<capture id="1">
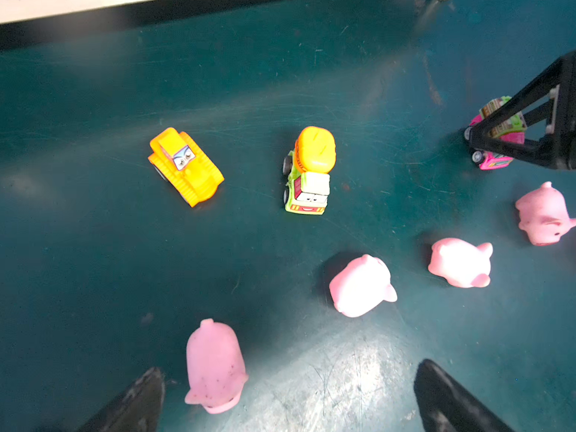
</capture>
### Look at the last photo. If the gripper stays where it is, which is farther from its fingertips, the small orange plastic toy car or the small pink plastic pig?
small orange plastic toy car

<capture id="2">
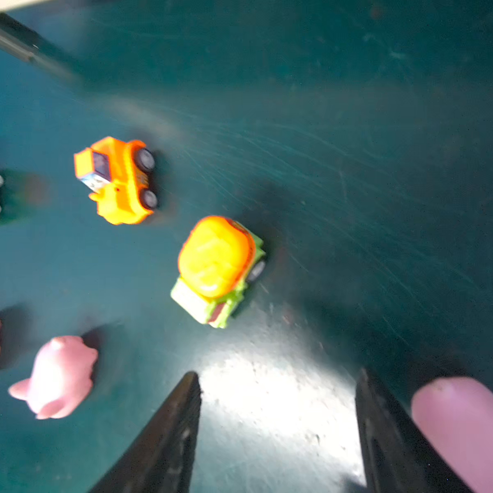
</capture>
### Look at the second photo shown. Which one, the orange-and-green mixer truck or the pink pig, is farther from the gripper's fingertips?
pink pig

